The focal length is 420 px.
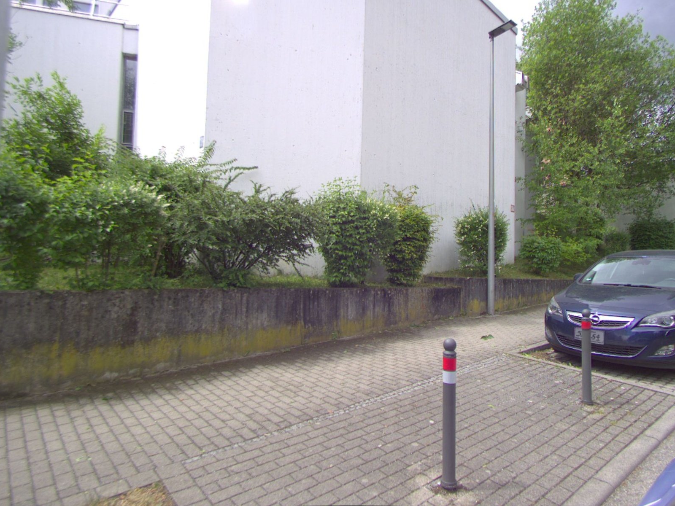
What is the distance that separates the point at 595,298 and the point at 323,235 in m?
3.72

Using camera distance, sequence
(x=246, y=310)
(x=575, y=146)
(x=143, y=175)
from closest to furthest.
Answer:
(x=246, y=310) < (x=143, y=175) < (x=575, y=146)

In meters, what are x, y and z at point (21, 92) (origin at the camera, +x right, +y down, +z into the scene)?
(-0.89, -0.44, 1.21)

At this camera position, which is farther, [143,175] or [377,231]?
[377,231]

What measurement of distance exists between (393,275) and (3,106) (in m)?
7.18

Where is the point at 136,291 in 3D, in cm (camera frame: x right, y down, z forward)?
(-222, 41, 474)

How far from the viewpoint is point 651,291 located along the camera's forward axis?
5.02 m

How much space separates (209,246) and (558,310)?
4600 millimetres

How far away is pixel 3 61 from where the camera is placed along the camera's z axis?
3.82 feet

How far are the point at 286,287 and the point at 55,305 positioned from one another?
2.71m

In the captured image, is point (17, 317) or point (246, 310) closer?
point (17, 317)

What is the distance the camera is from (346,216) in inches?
258

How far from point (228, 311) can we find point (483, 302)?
5.65 meters

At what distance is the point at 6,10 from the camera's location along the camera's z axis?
46.4 inches

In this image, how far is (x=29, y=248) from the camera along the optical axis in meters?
4.34

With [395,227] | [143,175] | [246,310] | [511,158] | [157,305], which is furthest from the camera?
[511,158]

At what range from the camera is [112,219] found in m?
4.53

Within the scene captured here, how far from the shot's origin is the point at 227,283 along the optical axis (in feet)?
18.2

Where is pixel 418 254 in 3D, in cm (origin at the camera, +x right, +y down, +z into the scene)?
(154, 2, 788)

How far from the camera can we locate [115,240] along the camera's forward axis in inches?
184

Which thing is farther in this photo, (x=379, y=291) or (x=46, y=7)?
(x=379, y=291)

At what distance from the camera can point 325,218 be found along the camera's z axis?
593cm

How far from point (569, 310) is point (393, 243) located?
11.6 ft
